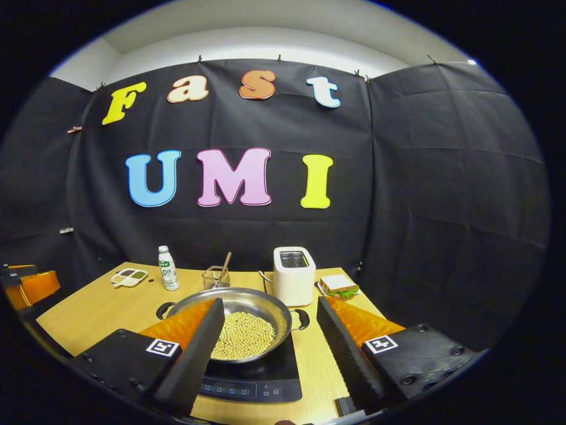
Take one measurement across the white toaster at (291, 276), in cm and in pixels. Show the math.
Actual span ~ 12.6 cm
Edge pixels: (273, 276), (315, 277)
Span in the image = sqrt((315 - 273)**2 + (277 - 276)**2) = 42 px
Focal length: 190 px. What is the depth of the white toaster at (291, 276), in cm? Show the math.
Depth = focal length * actual span / span in the image = 190 * 12.6 / 42 = 57.0 cm
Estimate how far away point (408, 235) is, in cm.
80.0
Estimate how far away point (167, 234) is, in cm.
92.5
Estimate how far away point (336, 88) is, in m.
0.899
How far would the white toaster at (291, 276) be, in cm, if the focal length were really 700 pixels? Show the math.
Depth = focal length * actual span / span in the image = 700 * 12.6 / 42 = 210.0 cm
